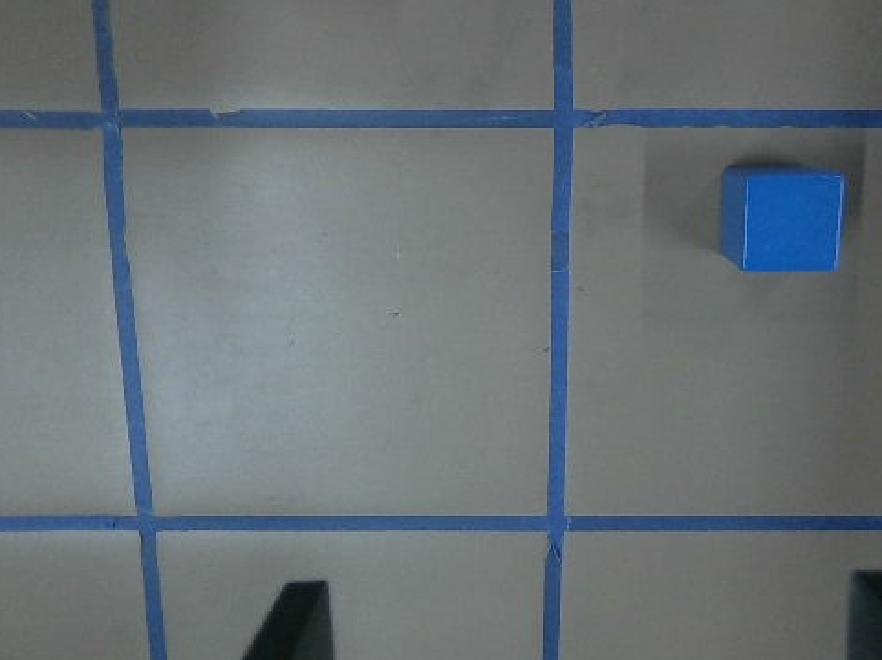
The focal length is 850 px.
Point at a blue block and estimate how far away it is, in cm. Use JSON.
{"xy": [780, 211], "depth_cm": 42.2}
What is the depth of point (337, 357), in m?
0.488
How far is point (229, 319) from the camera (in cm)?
48.2
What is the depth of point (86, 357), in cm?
48.6
